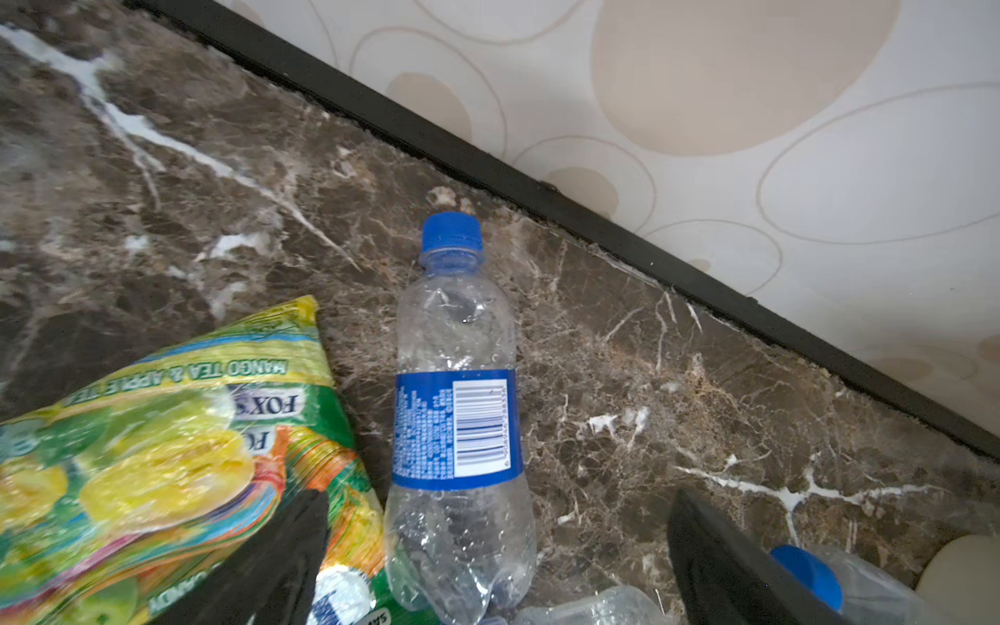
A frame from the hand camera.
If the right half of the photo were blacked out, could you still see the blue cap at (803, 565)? No
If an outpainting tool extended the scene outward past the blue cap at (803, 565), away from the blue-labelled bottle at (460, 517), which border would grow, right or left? Right
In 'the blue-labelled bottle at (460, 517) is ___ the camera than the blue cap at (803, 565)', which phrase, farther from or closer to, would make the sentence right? Closer to
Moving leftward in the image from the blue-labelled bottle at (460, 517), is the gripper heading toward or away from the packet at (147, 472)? Toward
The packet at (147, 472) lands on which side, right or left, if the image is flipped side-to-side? Right
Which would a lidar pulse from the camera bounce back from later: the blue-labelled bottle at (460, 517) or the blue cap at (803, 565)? The blue cap
